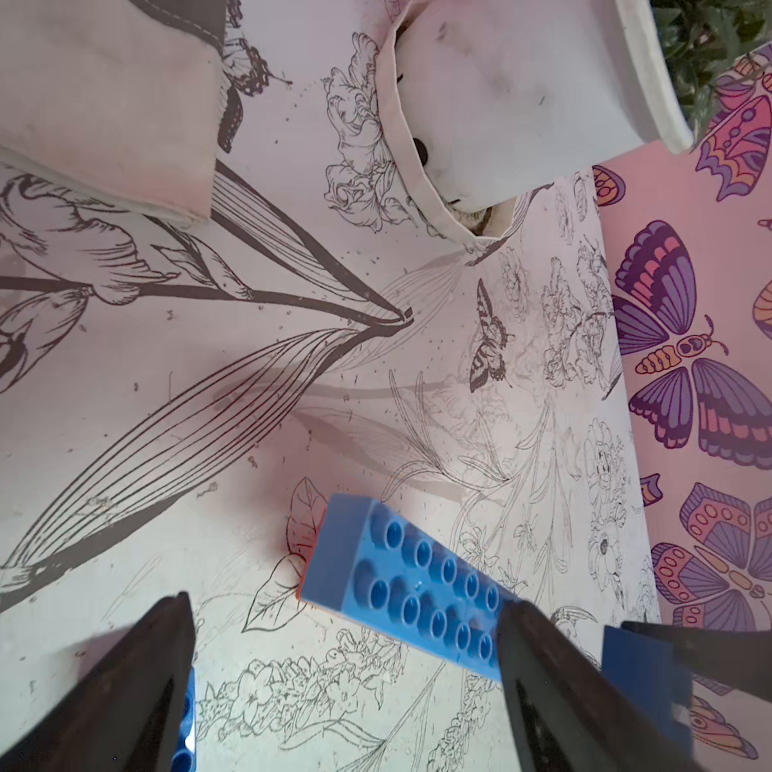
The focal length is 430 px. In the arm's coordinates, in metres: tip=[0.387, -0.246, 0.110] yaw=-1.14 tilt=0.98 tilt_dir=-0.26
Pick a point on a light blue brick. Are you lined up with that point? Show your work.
Light blue brick: pixel (410, 589)
Going straight down, the gripper lands at: (171, 565)
Error right in the picture ≈ 0.047 m
Error up in the picture ≈ -0.004 m
Picture right, in the arm's axes = (cos(yaw), sin(yaw)) = (cos(-1.14), sin(-1.14)) = (0.418, -0.909)
Picture up, in the arm's axes = (-sin(yaw), cos(yaw)) = (0.909, 0.418)
Move = error right × picture right + error up × picture up = 0.047 × (0.418, -0.909) + (-0.004) × (0.909, 0.418) = (0.016, -0.044) m
New position = tip + move = (0.387, -0.246) + (0.016, -0.044) = (0.403, -0.290) m
Distance to move = √(0.016² + (-0.044)²) = 0.047 m
Lined up (within 0.02 m)? 0.047 ≥ 0.02, so no
